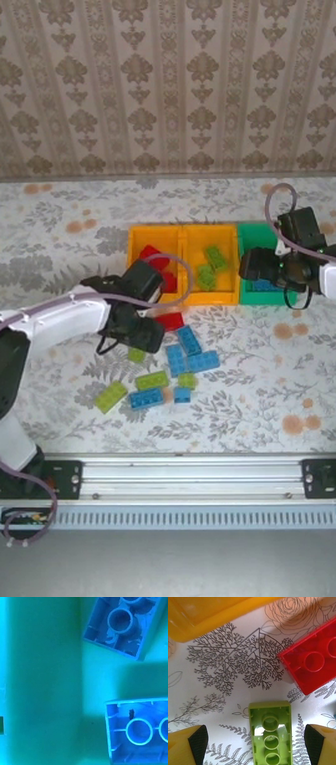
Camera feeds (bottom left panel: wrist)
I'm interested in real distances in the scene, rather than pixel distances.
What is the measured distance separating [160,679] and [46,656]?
66 millimetres

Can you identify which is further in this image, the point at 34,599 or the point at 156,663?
the point at 156,663

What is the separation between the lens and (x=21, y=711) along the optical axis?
122 millimetres

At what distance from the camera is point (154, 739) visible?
15.2 cm

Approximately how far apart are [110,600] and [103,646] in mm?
27

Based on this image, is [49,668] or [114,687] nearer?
[49,668]

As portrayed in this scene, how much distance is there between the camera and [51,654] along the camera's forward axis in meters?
0.146

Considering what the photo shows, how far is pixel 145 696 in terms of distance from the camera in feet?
0.566

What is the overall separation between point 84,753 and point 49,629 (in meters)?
0.074

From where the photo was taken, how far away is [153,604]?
0.157 m

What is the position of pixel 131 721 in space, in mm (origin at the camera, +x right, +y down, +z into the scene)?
(23, 19, 152)

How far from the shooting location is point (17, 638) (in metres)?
0.119

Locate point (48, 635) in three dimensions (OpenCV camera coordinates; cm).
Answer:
(-1.7, -2.1, 14.3)

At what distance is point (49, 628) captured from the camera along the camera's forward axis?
14.4cm

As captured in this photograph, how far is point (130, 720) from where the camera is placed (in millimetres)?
152

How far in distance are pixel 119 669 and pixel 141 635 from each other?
0.088ft

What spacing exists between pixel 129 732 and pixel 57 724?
0.115 ft

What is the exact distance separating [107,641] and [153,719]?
0.045 metres

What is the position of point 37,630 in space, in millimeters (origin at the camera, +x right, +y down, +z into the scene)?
(-20, -22, 133)

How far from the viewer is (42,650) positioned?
0.138 metres
